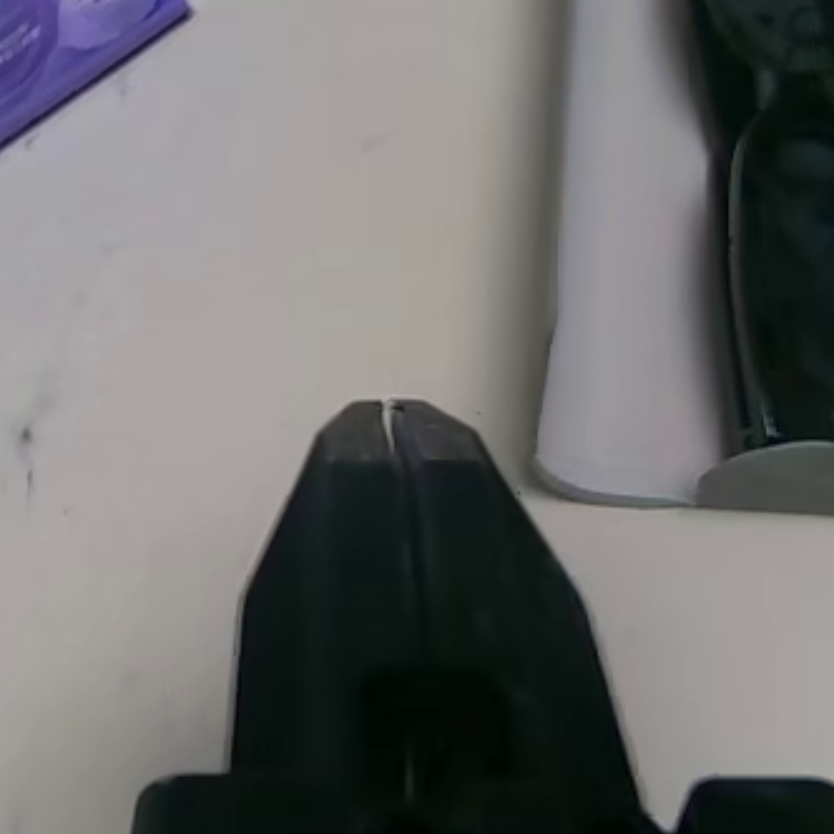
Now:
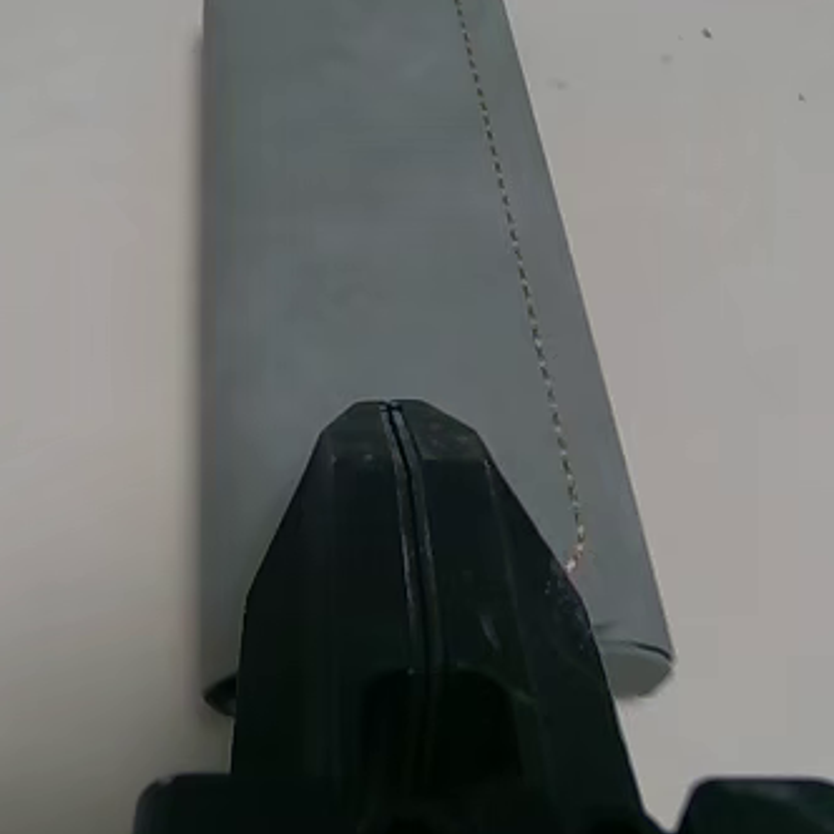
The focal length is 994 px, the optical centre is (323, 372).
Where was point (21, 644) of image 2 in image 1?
[494, 429]
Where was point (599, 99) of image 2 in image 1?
out of view
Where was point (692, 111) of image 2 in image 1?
out of view
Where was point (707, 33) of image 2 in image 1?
out of view
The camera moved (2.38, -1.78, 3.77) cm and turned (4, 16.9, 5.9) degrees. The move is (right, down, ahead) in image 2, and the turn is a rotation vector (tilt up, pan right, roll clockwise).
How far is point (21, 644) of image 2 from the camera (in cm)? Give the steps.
Match in image 1: (494, 429)
Lens distortion: small
With the camera's turn undone = (494, 429) rotated by (-4, -16.9, -5.9) degrees = (208, 496)
Parallax in x = 208 - 21 = 187 px
Pixels from centre = 208 - 323 = -115 px
Depth = (focal length * move right - pixels from centre * move ahead) / parallax = (994 * 2.38 - (-115) * 3.77) / 187 = (2365.72 - (-433.55)) / 187 = 2799.27 / 187 = 15.0 cm
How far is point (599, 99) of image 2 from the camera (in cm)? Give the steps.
Match in image 1: out of view, so can't triangulate
Depth ≈ 20.1 cm
